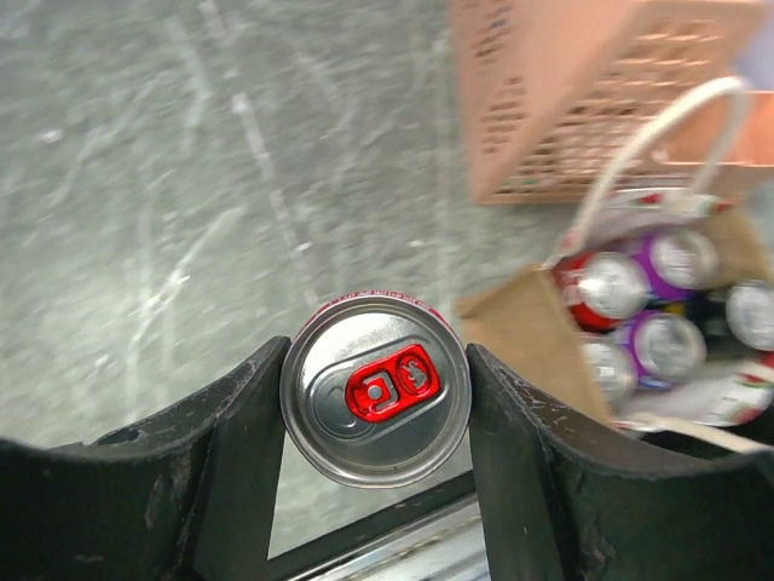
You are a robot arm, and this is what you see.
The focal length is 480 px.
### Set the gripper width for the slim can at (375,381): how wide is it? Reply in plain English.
About 5.0 centimeters, judging by the image.

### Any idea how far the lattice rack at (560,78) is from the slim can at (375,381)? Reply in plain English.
Looks like 28.4 centimeters.

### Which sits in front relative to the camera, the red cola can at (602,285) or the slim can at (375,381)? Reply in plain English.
The slim can is closest.

